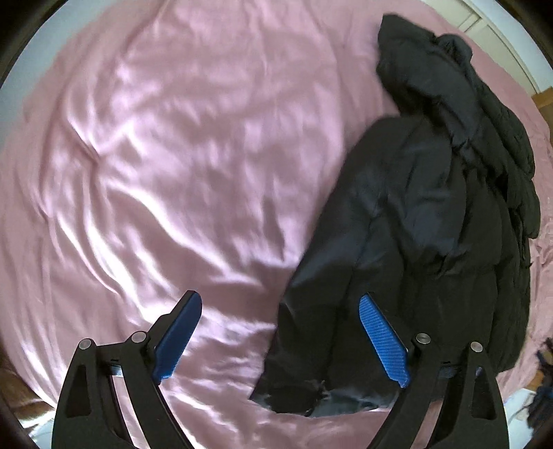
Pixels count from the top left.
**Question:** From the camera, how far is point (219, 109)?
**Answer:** I'd say 15 cm.

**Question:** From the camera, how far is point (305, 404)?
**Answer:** I'd say 12 cm.

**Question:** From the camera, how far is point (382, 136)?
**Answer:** I'd say 16 cm.

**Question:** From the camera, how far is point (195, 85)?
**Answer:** I'd say 14 cm.

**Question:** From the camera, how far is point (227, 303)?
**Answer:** I'd say 15 cm.

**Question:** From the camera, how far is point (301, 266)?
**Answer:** I'd say 16 cm.

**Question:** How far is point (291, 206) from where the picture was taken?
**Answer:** I'd say 15 cm.

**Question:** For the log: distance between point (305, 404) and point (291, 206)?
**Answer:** Somewhere around 15 cm.

